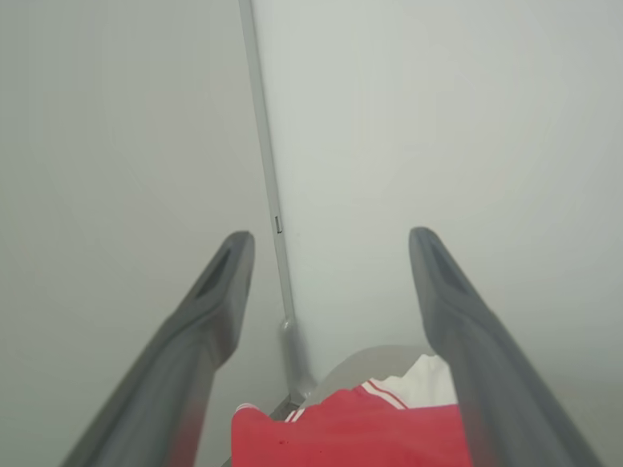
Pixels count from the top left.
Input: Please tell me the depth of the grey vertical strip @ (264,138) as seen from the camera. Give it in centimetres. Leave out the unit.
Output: 74.9
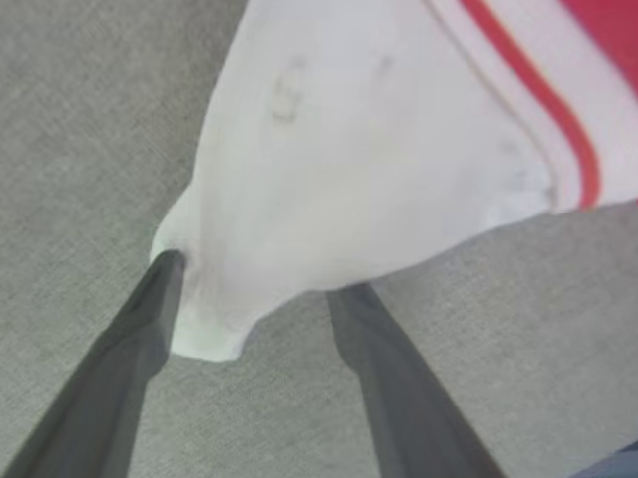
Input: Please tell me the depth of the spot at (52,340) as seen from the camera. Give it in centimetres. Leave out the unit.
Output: 12.0
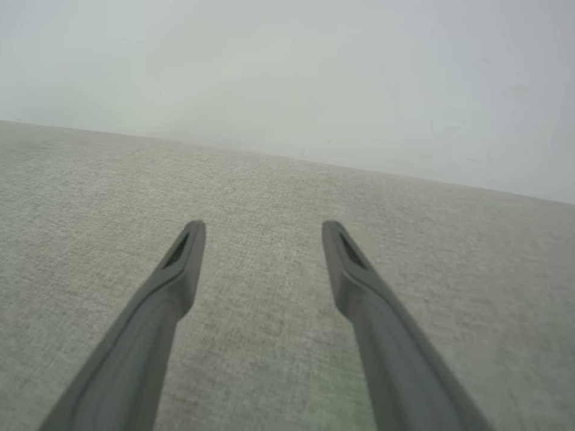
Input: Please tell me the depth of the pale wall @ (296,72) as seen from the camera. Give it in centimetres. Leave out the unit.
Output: 42.7
